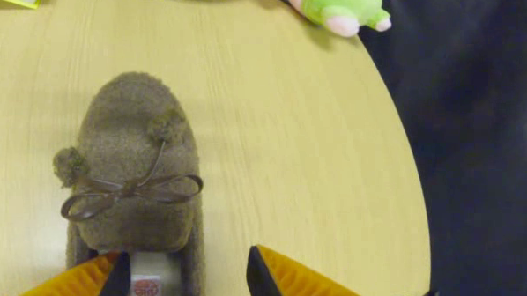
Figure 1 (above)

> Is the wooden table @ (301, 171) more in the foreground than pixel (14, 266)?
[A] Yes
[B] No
B
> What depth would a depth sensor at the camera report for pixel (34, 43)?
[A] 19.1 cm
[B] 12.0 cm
A
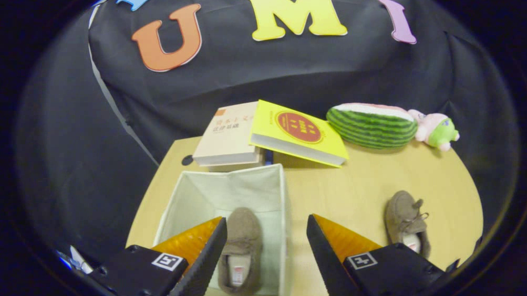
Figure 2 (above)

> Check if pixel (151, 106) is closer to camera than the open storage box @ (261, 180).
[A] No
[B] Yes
A
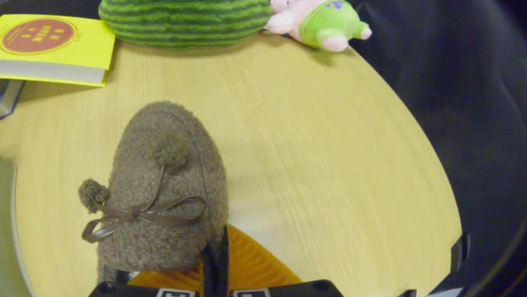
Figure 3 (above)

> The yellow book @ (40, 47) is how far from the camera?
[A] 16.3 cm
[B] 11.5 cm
A
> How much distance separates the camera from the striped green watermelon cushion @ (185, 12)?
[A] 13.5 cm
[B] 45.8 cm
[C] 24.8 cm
C
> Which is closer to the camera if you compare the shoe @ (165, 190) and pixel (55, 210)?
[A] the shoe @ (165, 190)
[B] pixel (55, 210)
A
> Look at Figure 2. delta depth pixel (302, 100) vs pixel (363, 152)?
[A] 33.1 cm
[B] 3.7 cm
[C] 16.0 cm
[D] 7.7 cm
C
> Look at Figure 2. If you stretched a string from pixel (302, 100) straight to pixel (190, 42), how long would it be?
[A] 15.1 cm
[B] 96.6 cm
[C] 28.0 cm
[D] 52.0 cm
D
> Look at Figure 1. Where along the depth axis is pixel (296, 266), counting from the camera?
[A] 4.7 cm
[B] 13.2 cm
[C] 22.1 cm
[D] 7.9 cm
B
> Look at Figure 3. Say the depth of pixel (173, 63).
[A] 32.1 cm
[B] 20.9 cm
A
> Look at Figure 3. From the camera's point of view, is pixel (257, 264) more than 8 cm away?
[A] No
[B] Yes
B
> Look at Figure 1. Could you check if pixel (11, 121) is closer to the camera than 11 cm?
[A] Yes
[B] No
B
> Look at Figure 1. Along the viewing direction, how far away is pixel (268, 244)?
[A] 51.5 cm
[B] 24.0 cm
B
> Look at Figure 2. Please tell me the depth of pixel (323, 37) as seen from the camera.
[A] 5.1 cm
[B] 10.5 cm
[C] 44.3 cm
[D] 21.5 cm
C
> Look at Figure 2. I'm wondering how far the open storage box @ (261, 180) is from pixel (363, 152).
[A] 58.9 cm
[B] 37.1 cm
B
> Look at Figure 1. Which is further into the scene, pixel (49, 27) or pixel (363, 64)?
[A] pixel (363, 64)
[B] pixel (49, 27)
A
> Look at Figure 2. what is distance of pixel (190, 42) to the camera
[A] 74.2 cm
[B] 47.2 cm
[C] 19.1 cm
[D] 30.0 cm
B
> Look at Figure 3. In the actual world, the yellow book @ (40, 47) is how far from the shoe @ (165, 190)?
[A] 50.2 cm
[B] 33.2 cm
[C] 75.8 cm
B
